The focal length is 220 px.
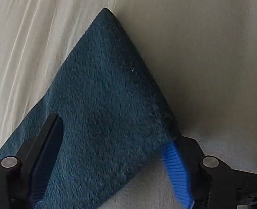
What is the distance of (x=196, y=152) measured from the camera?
86 mm

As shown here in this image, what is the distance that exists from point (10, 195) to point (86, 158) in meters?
0.069

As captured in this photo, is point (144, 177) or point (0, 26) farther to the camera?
point (0, 26)

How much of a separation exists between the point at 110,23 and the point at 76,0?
0.067 m

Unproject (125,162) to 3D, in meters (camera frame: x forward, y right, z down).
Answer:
(0.111, -0.001, 0.030)

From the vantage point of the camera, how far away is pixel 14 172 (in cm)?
7.0

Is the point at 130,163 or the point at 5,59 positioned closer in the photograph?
the point at 130,163

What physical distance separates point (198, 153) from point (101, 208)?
2.83 inches

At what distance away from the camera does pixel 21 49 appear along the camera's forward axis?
8.73 inches

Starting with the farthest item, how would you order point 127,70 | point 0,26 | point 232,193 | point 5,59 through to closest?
point 0,26 > point 5,59 > point 127,70 > point 232,193

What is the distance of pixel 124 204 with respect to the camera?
11.5cm

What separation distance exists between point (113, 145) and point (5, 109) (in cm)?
16.2

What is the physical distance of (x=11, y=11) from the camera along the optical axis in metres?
0.284

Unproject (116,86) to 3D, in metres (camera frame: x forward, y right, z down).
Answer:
(0.122, -0.007, -0.010)

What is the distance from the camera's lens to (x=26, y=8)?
0.771 ft

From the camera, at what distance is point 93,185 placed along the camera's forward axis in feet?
0.400

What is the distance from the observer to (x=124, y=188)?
0.118 m

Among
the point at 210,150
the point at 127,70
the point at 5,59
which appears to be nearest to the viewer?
the point at 210,150

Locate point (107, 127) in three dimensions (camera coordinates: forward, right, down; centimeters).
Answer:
(12.3, -1.2, 1.3)

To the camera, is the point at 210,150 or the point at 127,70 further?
the point at 127,70

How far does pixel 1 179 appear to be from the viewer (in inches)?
2.54

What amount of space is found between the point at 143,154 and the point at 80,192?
0.169ft

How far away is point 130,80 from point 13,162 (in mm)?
71
